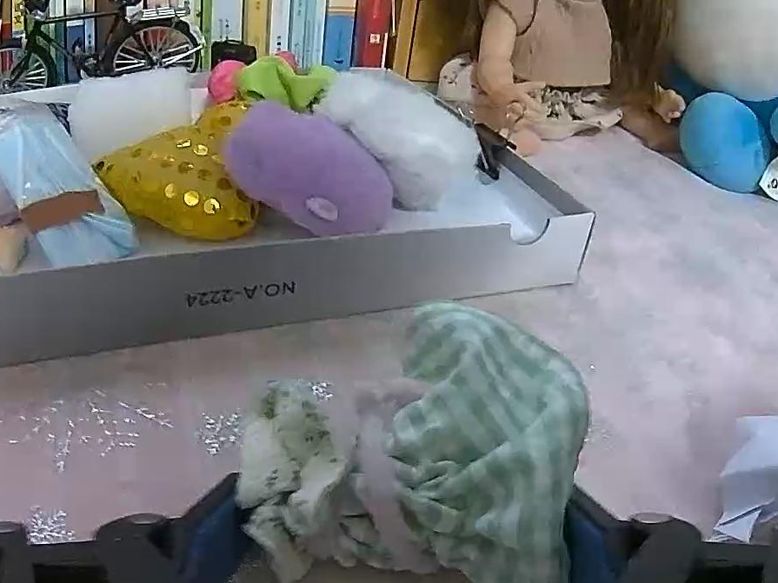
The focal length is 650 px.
If a flashlight at the model bicycle at (156, 39) were aimed straight at the purple plush at (292, 161), which way across the photo would its beam point, right or left?
Right
When rendering a z-buffer whose values increase with distance from the camera, which has the smaller value, the purple plush at (292, 161) or the model bicycle at (156, 39)?
The purple plush
From this camera angle, which side of the model bicycle at (156, 39) should you search to find the purple plush at (292, 161): right or left?
Right
Viewed upside down, would the model bicycle at (156, 39) look higher in the photo than the purple plush at (292, 161)?
No
Does the model bicycle at (156, 39) fail to be nearer the lens than the purple plush at (292, 161)?
Yes
